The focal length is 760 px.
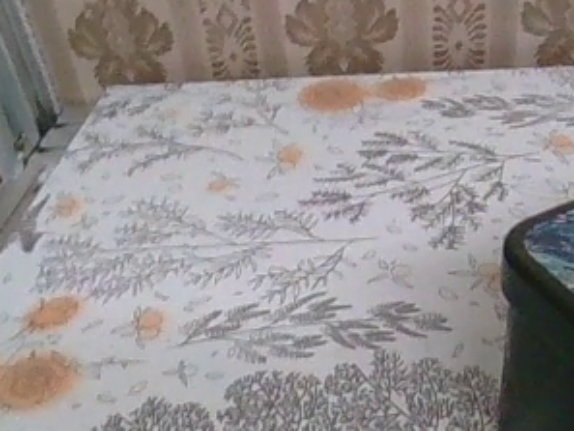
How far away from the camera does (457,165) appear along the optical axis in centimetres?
38.0

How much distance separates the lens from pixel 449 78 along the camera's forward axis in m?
0.455

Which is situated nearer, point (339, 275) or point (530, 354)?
point (530, 354)

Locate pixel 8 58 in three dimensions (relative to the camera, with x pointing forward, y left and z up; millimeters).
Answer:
(501, 176, 98)

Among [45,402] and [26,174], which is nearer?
[45,402]

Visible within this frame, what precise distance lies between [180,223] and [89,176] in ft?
0.247

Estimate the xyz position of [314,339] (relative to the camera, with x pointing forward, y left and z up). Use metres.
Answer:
(0.295, -0.011, -0.049)

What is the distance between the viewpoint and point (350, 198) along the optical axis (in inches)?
14.57

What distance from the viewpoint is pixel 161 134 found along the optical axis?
0.446m

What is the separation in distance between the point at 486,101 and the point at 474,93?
11mm

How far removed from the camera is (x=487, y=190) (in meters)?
0.359

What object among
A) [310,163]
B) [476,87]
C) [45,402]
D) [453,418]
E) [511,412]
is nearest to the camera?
[511,412]

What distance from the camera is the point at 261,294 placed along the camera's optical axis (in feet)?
1.053

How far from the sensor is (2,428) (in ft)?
0.918

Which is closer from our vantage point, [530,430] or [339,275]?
[530,430]

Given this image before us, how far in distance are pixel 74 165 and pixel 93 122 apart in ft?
0.156

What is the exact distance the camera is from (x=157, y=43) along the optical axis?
501mm

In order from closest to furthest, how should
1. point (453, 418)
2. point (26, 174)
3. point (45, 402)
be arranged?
1. point (453, 418)
2. point (45, 402)
3. point (26, 174)

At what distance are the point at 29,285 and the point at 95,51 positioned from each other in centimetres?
21.4

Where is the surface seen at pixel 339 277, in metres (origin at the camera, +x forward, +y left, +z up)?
(0.324, -0.023, -0.027)

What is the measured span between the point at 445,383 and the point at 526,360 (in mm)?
72

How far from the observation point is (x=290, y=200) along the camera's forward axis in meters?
0.375

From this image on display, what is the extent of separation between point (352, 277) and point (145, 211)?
12.0 cm
